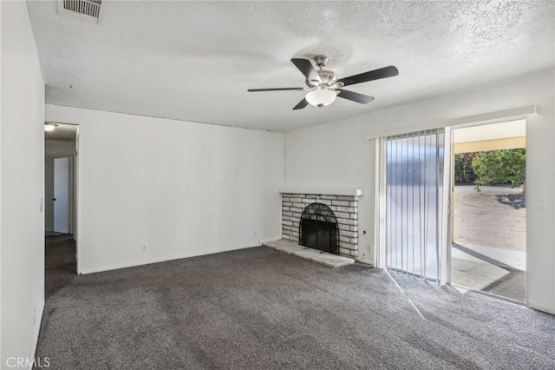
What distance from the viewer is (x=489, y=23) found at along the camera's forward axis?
2.04 meters

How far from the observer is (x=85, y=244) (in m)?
4.24

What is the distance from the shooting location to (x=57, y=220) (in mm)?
7457

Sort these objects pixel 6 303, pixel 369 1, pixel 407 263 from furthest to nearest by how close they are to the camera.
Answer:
pixel 407 263
pixel 369 1
pixel 6 303

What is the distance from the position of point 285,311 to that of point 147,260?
2836 millimetres

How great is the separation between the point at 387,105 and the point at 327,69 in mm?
1723

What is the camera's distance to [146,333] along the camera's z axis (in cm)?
254

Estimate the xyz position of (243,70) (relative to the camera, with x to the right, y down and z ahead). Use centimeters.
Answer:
(-33, -111, 285)

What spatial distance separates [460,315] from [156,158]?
181 inches

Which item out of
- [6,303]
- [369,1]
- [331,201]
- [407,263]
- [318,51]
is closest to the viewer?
[6,303]

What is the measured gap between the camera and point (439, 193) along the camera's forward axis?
148 inches

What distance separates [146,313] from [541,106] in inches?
176

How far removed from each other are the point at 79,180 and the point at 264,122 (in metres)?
3.04

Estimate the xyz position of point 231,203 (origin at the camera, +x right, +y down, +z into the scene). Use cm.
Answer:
(-89, 36, 568)

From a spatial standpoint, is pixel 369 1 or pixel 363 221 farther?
pixel 363 221

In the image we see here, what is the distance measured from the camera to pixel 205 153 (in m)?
5.36

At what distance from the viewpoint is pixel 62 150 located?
23.7 ft

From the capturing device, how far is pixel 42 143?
2.90 m

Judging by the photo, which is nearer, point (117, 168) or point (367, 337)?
point (367, 337)

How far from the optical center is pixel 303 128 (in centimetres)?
588

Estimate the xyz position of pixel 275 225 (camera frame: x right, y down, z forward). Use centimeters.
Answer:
(-5, 87, 629)

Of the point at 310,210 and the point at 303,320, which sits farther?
the point at 310,210

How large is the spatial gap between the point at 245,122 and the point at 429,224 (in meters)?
3.41
